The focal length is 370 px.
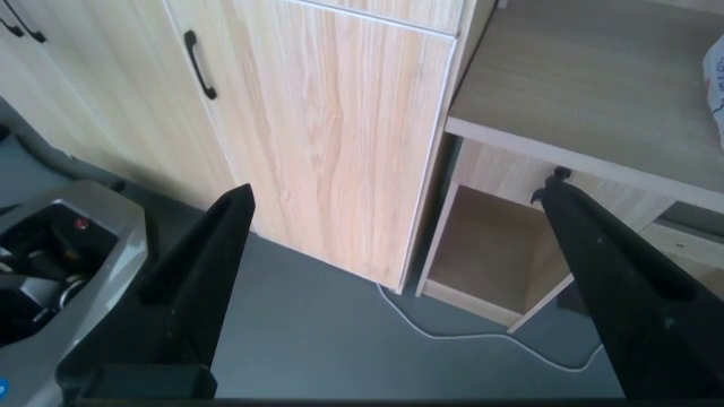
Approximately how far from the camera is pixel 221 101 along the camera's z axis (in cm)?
66.6

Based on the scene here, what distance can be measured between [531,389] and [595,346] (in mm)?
233

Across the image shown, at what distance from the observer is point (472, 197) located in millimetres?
1139

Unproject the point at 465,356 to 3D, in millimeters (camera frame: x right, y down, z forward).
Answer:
(276, 376, 1017)

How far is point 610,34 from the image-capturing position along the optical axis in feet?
2.10

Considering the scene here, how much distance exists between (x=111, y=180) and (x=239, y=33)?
97.0cm

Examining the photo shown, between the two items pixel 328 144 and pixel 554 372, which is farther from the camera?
pixel 554 372

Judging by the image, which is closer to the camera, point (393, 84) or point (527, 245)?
point (393, 84)

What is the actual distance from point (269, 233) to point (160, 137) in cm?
36.0

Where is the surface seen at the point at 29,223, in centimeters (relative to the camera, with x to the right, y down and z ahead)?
(-83.1, 0.9, 92.2)

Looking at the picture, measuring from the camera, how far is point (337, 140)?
0.63 meters

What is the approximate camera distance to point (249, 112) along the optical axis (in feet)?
2.17

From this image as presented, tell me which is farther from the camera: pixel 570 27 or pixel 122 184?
pixel 122 184

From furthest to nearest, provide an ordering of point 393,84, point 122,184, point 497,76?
point 122,184 > point 497,76 > point 393,84

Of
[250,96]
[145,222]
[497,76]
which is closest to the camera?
[497,76]

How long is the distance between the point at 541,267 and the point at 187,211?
1083 mm

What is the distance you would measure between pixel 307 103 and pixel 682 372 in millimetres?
581

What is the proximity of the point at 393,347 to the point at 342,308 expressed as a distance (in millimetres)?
178

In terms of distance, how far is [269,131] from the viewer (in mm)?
683

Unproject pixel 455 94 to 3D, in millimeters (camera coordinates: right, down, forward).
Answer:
(131, -177, 531)

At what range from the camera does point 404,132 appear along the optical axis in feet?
1.86

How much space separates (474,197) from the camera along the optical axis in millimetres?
1140

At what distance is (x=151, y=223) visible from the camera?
94.3cm
